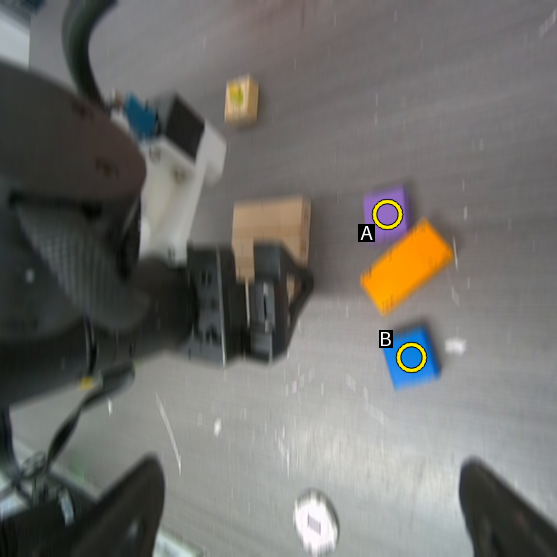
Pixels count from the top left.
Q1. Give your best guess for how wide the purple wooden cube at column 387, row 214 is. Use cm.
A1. 3.1 cm

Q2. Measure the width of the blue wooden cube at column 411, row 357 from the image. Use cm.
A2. 3.1 cm

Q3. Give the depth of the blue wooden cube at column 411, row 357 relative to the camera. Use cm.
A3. 21.0 cm

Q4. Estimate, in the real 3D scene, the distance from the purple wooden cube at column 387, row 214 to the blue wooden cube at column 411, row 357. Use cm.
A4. 9.2 cm

